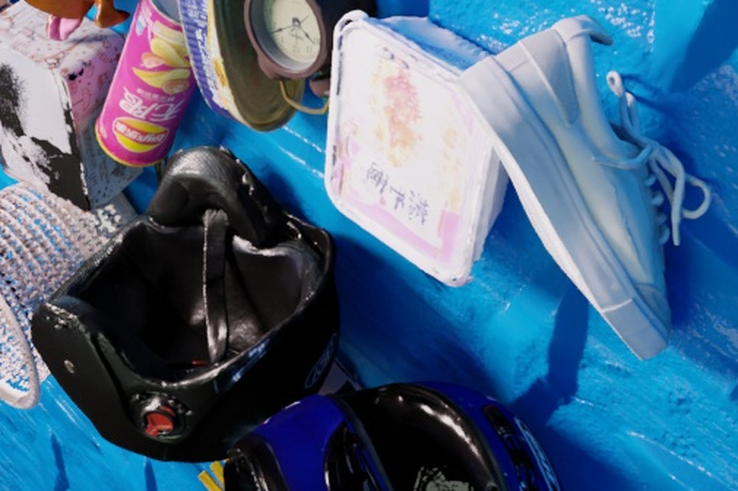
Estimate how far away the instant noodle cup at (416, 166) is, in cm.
89.6
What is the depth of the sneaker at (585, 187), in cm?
79.3
